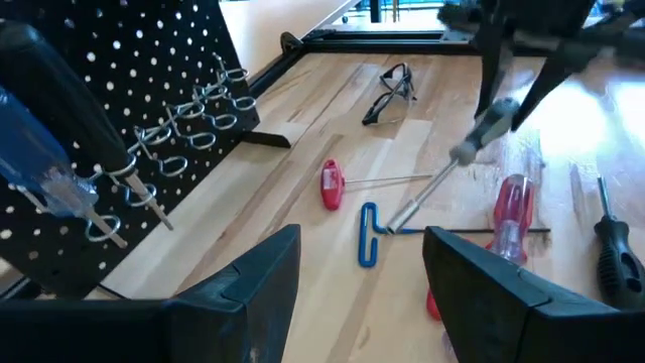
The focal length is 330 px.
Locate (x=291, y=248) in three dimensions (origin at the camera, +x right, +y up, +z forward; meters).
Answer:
(-0.009, -0.017, 0.089)

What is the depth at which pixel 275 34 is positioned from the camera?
0.776 metres

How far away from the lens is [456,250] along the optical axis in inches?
3.26

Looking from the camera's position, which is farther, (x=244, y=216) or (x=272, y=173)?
(x=272, y=173)

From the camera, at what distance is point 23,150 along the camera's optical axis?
0.532 feet

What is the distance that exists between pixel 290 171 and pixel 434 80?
0.297 metres

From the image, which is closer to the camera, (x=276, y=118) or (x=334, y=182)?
(x=334, y=182)

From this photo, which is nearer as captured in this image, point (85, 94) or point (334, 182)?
point (85, 94)

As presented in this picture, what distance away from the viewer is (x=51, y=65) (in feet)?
0.629

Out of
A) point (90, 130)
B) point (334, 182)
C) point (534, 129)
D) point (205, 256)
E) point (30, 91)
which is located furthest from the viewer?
point (534, 129)

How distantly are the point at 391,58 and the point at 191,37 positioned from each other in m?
0.396

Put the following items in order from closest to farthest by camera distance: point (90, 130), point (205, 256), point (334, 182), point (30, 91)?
point (30, 91)
point (90, 130)
point (205, 256)
point (334, 182)

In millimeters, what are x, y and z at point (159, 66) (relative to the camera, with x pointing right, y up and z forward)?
(-162, 116, 316)

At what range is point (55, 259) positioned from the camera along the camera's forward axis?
0.264m

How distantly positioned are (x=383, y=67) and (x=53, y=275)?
21.80 inches

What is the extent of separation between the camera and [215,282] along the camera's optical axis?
67 mm

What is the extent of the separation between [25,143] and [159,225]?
229 millimetres

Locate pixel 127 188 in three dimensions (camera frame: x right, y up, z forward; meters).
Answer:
(-0.176, -0.003, 0.289)

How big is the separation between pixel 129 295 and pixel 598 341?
0.359 metres

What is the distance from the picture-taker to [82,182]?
21.7 cm

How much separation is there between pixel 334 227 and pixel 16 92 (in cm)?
26.0

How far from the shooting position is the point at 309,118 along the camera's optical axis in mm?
505

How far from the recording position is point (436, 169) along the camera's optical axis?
14.76 inches
